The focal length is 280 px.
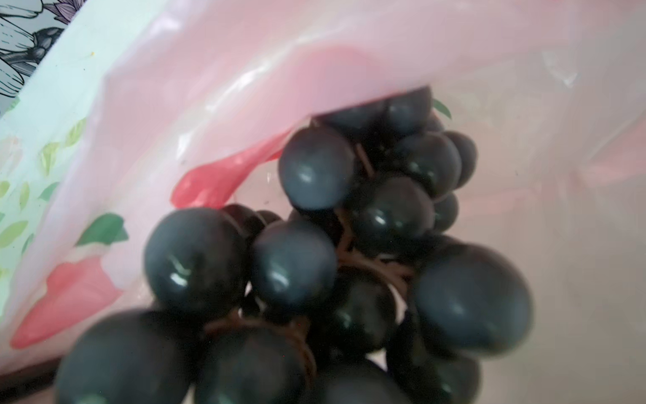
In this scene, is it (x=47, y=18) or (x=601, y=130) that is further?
(x=47, y=18)

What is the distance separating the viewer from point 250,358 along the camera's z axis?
0.194 ft

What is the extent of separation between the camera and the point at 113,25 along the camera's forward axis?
0.841 feet

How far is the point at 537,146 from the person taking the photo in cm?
18.0

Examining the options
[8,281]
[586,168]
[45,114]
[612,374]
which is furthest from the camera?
[45,114]

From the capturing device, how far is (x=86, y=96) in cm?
24.2

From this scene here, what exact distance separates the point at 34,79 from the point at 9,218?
0.449 feet

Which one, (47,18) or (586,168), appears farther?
(47,18)

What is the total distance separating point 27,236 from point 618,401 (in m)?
0.404

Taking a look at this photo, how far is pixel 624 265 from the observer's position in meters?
0.163

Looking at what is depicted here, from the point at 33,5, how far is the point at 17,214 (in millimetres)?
233

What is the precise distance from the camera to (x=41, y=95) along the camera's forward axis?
0.251m

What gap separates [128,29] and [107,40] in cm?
2.5

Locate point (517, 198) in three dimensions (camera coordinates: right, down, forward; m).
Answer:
(0.109, -0.002, 0.176)

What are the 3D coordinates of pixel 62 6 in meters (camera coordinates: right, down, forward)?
(-0.314, -0.222, 0.305)

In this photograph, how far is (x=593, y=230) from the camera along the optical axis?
16.8 cm

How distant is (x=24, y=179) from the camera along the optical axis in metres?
0.231

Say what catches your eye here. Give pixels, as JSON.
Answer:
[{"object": "grapes", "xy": [314, 264]}, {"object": "brown stem", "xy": [369, 266]}]
